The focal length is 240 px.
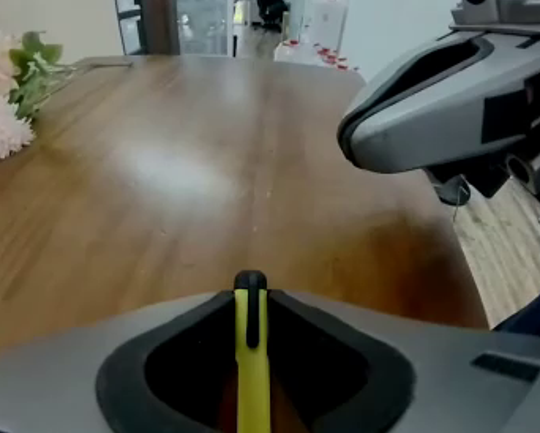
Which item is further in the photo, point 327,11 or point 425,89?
point 327,11

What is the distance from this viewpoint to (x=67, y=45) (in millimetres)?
335

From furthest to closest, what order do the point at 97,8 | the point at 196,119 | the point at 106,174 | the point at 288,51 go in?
the point at 288,51, the point at 97,8, the point at 196,119, the point at 106,174

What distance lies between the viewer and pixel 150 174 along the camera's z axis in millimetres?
165

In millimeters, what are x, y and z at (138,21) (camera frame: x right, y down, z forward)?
(-585, -856, 743)

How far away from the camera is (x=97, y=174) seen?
159 millimetres

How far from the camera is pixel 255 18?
396.2cm

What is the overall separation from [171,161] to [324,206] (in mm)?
123

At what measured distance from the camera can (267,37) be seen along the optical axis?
12.893 ft

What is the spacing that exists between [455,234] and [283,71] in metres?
0.33

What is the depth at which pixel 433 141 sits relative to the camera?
77 millimetres

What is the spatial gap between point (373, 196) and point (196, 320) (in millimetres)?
150

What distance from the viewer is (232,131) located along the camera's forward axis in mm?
212

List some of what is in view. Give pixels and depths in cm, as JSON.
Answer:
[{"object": "knife", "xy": [251, 394], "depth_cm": 8.7}, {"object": "bench", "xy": [187, 180], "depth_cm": 16.6}]

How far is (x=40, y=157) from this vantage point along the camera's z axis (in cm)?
16.2

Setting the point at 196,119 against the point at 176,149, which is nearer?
the point at 176,149

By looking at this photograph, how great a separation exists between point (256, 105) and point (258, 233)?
0.18 meters

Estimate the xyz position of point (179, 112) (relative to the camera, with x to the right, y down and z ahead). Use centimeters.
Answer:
(-9.8, -11.0, 22.8)
